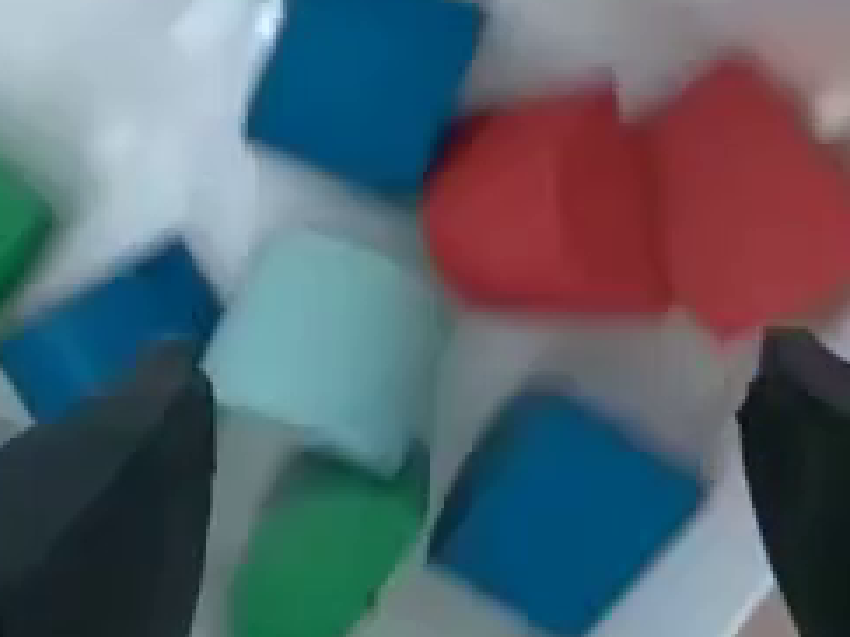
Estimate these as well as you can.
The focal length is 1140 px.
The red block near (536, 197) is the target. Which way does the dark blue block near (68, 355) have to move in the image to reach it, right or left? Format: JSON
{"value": "right"}
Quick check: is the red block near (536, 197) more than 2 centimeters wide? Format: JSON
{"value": true}
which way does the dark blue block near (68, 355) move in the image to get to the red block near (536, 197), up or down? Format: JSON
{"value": "up"}
